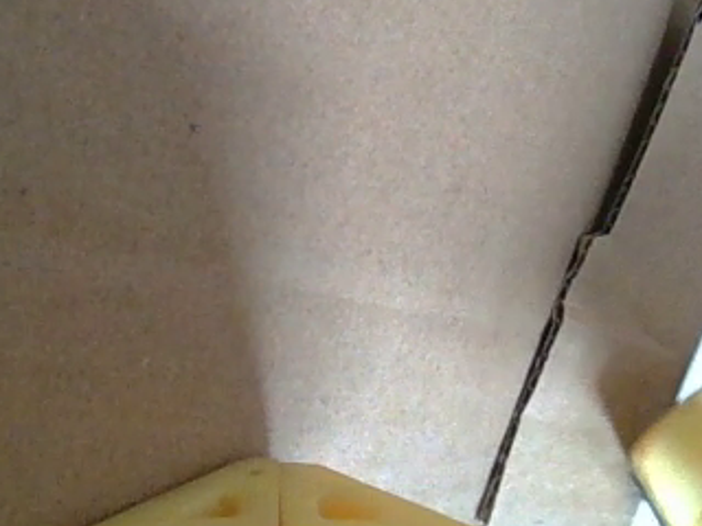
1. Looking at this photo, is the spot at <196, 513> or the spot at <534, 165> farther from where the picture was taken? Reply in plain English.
The spot at <534, 165>, by depth.
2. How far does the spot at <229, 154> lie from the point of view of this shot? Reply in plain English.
3 inches, roughly.
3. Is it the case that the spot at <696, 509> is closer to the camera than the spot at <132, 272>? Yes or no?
No.
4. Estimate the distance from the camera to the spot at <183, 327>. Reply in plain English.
I'd say 3 inches.
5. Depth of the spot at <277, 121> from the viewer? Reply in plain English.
About 3 inches from the camera.
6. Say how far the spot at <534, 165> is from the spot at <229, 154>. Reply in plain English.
Estimated: 3 inches.
